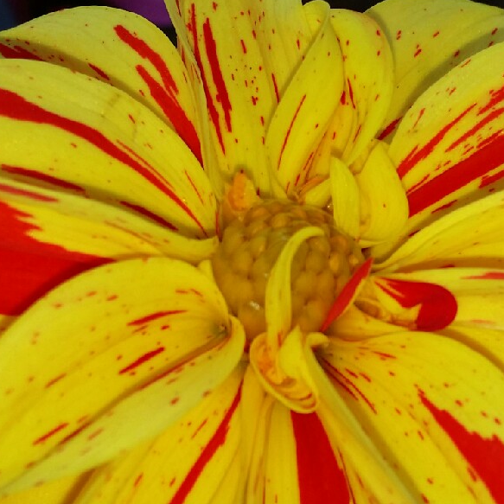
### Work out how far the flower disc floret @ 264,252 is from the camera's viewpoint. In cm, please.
~22.5 cm

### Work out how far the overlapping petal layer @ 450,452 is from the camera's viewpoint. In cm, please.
~20.7 cm

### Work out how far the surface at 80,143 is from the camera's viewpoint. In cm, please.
~21.7 cm

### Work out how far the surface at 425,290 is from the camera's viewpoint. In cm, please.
~21.4 cm

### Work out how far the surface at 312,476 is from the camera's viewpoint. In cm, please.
~21.2 cm

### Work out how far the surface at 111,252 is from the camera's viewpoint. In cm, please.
~21.4 cm

